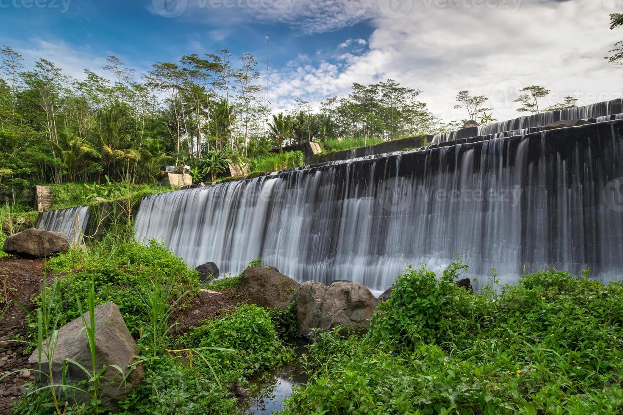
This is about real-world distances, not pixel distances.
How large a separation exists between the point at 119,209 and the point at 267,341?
14939mm

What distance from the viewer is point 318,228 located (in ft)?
30.5

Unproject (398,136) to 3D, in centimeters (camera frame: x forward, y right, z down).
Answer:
(4275, 1050, -860)

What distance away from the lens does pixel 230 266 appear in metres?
10.7

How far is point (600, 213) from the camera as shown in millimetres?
5617

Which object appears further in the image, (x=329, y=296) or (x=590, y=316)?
(x=329, y=296)

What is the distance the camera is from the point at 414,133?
141 feet

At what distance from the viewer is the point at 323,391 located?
244cm

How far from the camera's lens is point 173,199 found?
14.7 m

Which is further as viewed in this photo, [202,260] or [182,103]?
[182,103]

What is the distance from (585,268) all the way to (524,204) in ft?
4.61

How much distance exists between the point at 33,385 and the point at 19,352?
4.22 ft

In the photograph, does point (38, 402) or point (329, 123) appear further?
point (329, 123)

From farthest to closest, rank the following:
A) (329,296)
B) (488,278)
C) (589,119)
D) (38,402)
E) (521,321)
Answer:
1. (589,119)
2. (488,278)
3. (329,296)
4. (521,321)
5. (38,402)

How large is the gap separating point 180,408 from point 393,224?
6026mm

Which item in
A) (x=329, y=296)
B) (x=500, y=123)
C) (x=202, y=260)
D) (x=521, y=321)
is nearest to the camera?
(x=521, y=321)

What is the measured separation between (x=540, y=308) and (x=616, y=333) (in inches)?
27.5

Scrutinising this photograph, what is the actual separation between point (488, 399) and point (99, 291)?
14.3 feet

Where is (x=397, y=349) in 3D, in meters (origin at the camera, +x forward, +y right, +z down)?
(3.55, 0.87, 1.43)

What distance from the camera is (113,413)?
2.81 meters

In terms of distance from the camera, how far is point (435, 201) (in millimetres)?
7551

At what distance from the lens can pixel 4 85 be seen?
29.8m

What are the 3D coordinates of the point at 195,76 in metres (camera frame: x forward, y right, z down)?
(33.88, -11.13, -12.59)
